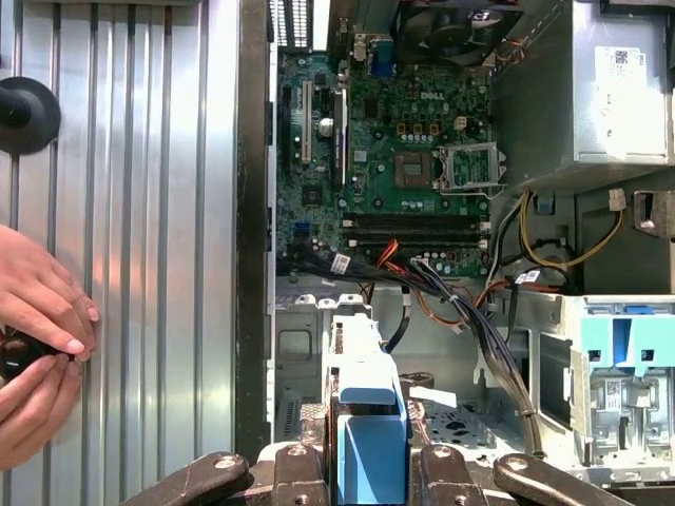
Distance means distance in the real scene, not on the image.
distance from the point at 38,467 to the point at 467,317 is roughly 0.475 m
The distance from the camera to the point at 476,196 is 0.460 m.
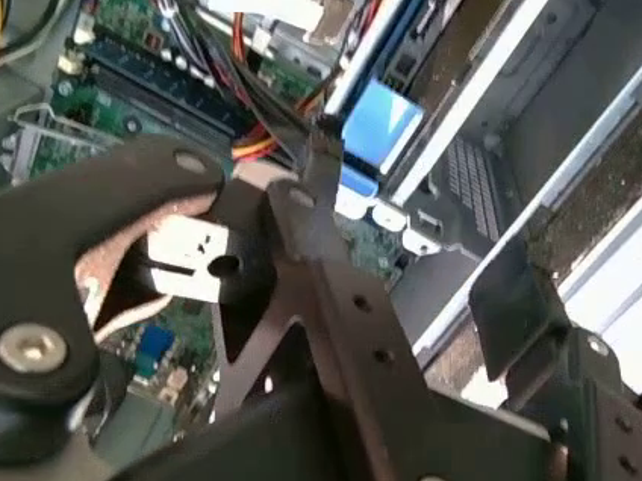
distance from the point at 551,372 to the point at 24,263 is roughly 0.085 m
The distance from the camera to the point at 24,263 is 0.074 m.
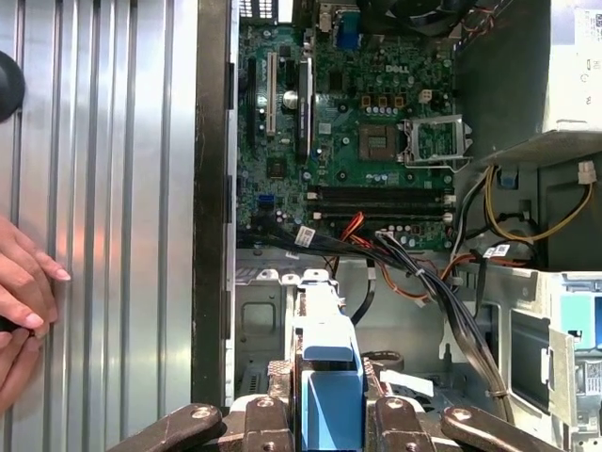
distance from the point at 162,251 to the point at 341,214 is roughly 0.199 m
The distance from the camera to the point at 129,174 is 0.408 m.
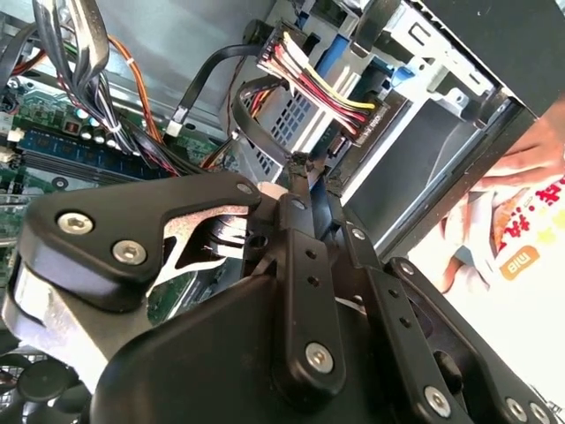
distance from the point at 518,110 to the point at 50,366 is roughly 0.401 m
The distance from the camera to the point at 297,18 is 0.238 m.
